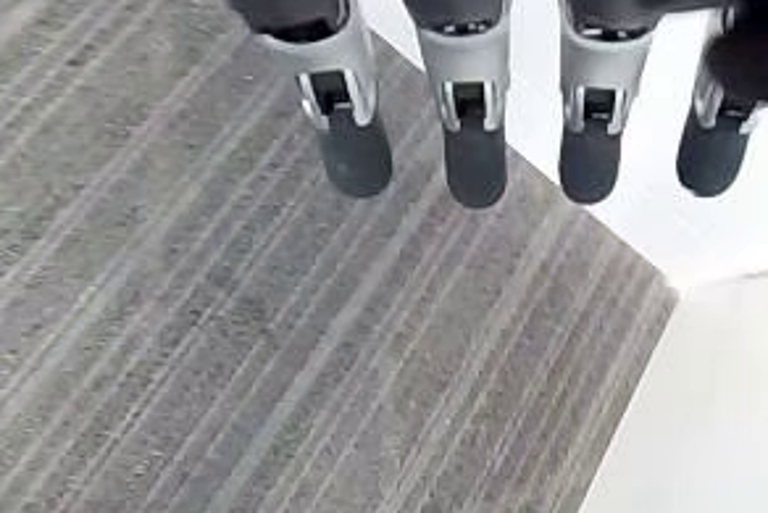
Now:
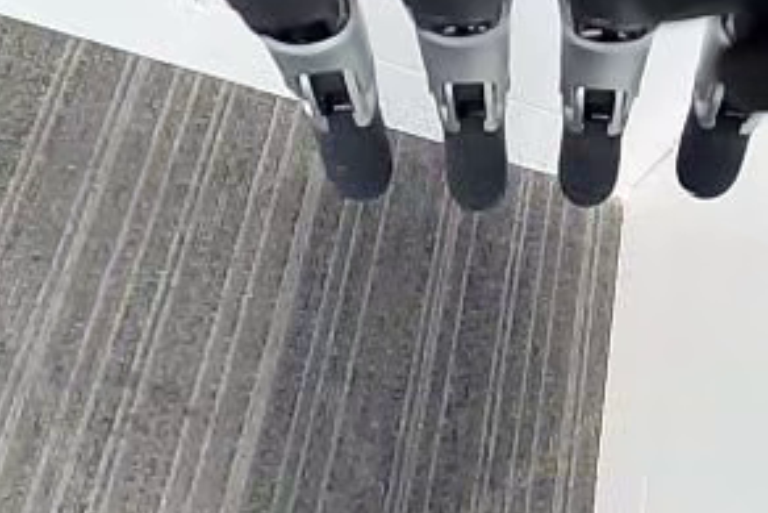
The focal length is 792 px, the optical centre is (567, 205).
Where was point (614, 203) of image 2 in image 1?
[667, 289]
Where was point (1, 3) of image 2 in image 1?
out of view
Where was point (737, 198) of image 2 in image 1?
out of view
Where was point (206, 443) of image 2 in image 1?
[269, 363]
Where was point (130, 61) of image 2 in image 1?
hidden
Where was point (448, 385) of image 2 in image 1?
[481, 393]
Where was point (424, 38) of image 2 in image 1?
on the gripper
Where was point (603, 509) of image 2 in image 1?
out of view
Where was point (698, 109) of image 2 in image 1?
on the gripper
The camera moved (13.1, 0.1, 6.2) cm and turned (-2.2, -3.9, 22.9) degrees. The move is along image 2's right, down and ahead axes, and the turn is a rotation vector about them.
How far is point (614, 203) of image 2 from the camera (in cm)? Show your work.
Same point in image 1: (667, 289)
Lens distortion: small
With the camera's turn undone = (667, 289) rotated by (2.2, 3.9, -22.9) degrees = (740, 203)
Disparity in x = 740 − 614 = 126 px
Pixels from centre = 740 − 567 = 173 px
Depth = (focal length × move right − pixels from centre × move ahead) / disparity = (792 × 13.1 − 173 × 6.2) / 126 = (10375.2 − 1072.6) / 126 = 9302.6 / 126 = 73.8 cm
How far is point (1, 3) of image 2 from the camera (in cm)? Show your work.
Same point in image 1: out of view, so can't triangulate
Depth by eye ≈ 62.2 cm
